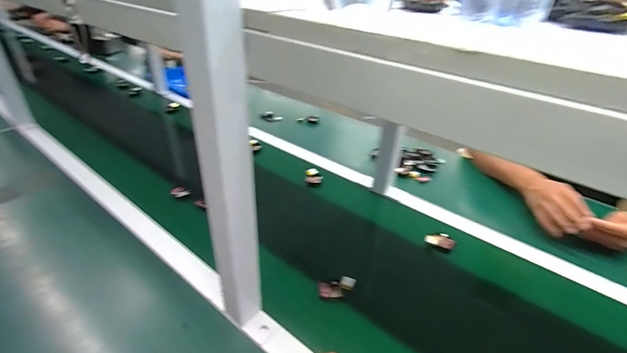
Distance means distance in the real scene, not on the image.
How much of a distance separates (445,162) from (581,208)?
330 millimetres

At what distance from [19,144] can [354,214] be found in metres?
1.016

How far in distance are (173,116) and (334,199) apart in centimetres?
69.7

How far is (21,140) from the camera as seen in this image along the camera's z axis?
963mm

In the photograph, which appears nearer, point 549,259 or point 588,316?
point 549,259

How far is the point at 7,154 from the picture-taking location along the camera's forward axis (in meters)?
1.027

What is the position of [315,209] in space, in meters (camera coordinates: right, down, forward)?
(0.003, 0.073, 0.725)

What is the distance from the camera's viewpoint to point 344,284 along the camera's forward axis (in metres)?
0.544

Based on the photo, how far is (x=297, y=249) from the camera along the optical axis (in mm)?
750

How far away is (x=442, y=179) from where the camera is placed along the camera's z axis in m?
0.852

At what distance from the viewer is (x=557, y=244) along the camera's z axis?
73.3 centimetres

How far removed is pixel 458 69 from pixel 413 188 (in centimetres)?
65.0

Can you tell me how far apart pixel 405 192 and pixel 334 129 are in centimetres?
43.5

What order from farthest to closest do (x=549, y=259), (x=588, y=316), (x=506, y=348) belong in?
(x=588, y=316)
(x=506, y=348)
(x=549, y=259)

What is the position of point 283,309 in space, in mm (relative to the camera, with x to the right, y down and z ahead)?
(-49, 221, 545)

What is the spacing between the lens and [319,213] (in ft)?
2.415

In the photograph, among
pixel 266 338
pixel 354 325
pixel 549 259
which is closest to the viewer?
pixel 266 338

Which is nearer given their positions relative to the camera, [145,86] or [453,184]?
[453,184]

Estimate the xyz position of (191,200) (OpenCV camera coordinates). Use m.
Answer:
(-0.268, 0.052, 0.716)

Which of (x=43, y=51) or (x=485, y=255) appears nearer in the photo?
(x=485, y=255)

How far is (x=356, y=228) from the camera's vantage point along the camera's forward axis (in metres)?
0.793

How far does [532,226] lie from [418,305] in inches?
13.17

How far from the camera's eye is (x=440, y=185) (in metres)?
0.837
